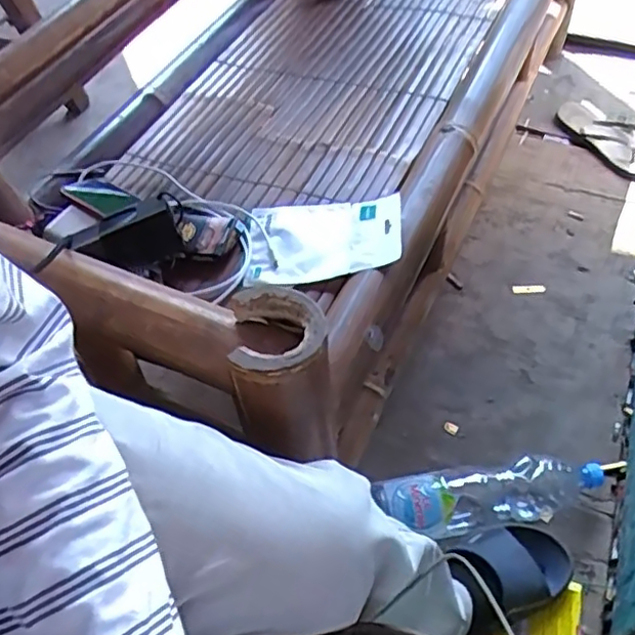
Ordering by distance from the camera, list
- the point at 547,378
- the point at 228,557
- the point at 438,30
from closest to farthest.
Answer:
the point at 228,557
the point at 547,378
the point at 438,30

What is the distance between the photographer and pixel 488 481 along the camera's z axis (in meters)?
0.862

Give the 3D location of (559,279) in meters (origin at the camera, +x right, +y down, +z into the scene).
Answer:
(0.445, -0.071, 1.166)

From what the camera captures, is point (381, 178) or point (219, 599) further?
point (381, 178)

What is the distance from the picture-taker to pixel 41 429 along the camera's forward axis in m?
0.334

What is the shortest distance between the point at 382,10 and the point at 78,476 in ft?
3.703

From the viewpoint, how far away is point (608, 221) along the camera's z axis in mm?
1224

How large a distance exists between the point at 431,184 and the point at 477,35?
0.527m

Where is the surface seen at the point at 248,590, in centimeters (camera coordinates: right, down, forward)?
(-4.4, 17.5, 40.5)

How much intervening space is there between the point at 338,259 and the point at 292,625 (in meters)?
0.416

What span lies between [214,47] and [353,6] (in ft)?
0.897

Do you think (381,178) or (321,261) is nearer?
(321,261)

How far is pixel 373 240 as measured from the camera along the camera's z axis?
0.749 m

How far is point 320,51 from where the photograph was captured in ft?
3.580

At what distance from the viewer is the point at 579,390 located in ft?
3.332

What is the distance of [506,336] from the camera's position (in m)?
1.065

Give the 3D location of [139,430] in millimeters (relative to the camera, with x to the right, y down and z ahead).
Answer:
(-117, 74, 417)

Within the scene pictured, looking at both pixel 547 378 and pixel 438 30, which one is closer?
pixel 547 378

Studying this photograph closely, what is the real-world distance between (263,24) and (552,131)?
73.0cm

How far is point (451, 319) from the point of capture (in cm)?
112.1

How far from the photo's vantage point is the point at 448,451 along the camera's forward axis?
0.966 meters

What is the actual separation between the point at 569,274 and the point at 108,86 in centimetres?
118.3

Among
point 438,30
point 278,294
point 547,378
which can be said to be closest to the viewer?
point 278,294
